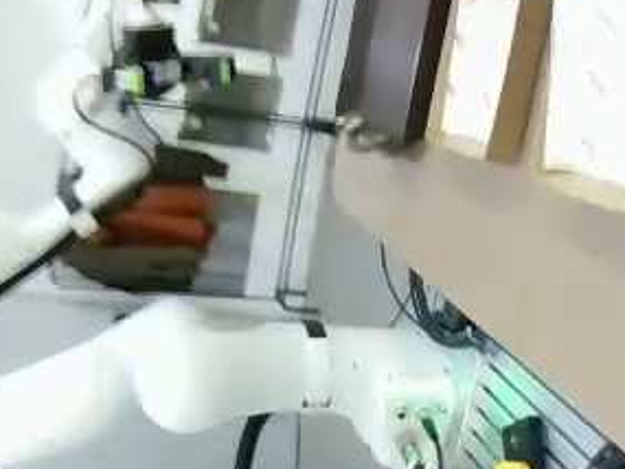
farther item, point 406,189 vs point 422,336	Point 422,336.
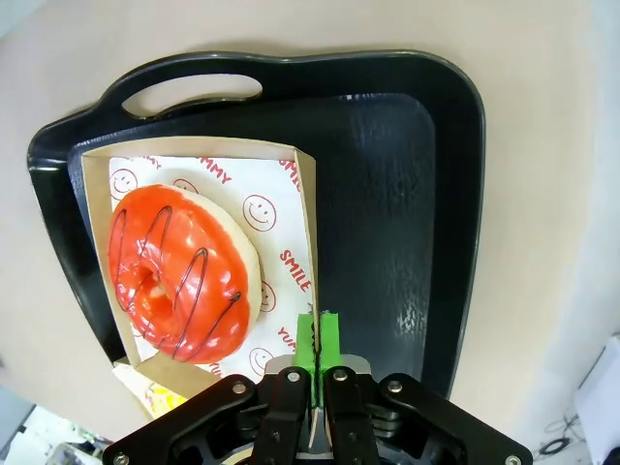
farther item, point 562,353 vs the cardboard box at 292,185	Point 562,353.
